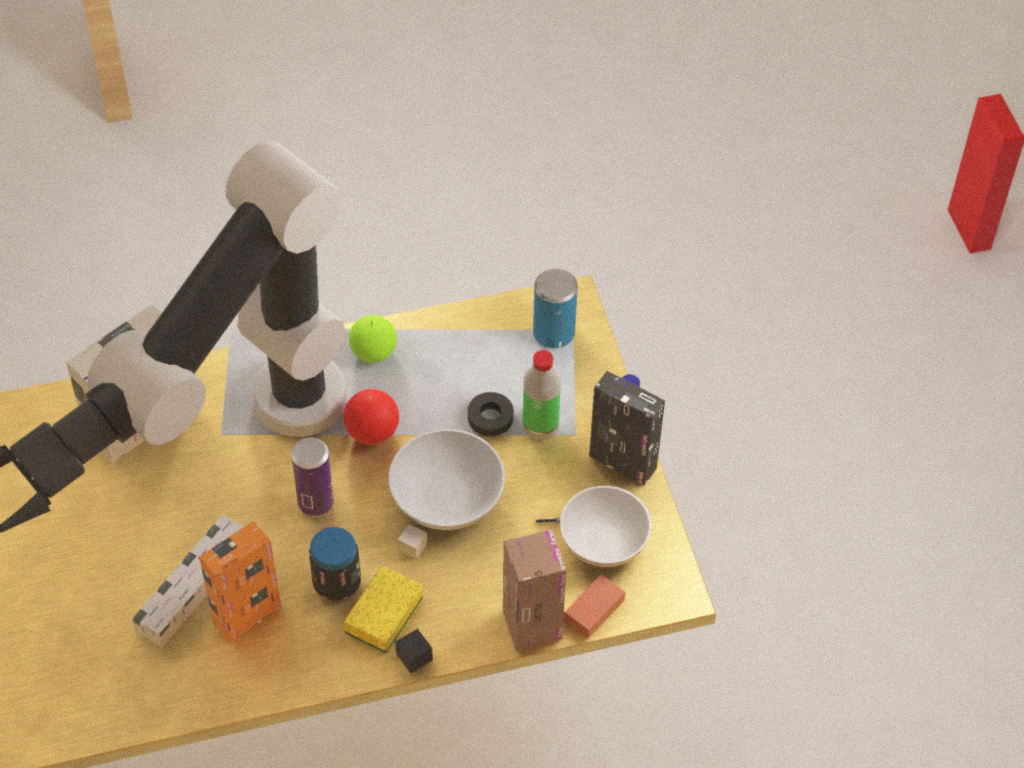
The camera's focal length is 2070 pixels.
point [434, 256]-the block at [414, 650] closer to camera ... the block at [414, 650]
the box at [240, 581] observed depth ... 2.80 m
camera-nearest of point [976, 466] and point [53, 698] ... point [53, 698]
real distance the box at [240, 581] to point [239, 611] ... 0.07 m
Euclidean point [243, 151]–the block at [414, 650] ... 1.70 m
